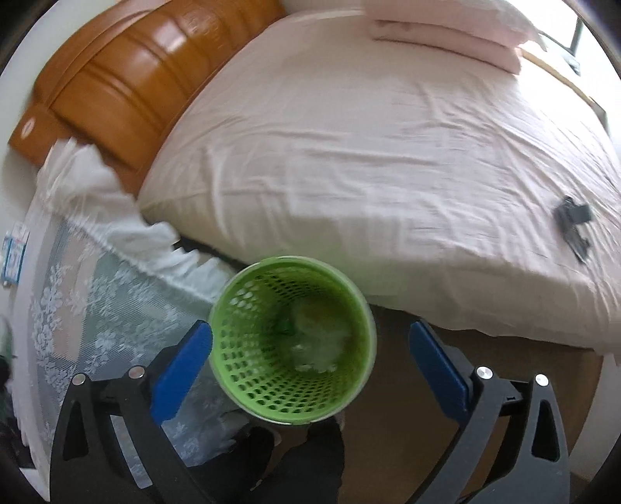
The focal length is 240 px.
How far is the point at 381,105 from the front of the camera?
0.487 meters

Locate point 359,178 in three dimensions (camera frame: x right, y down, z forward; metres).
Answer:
(0.095, -0.145, 0.429)

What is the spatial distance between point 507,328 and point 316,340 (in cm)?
46.2

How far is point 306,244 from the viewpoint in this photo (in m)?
0.423

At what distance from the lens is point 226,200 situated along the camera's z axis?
481 millimetres

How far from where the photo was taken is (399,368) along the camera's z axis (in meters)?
0.751

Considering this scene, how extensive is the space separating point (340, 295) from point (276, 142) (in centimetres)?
36.1

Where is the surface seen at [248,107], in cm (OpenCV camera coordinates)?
(-17.3, -41.9, 57.0)

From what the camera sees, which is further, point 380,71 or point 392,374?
point 392,374

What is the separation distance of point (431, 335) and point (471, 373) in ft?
0.093

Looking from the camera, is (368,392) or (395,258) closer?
(395,258)

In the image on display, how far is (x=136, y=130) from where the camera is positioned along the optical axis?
514mm

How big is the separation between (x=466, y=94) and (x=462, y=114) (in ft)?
0.405

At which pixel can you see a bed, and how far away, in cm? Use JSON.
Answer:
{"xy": [369, 155], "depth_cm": 44.2}

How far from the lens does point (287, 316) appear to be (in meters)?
0.569

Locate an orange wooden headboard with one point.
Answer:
(128, 78)

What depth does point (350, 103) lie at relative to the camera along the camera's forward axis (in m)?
0.505

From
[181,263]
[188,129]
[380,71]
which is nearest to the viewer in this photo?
[181,263]

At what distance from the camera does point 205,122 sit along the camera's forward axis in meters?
0.588
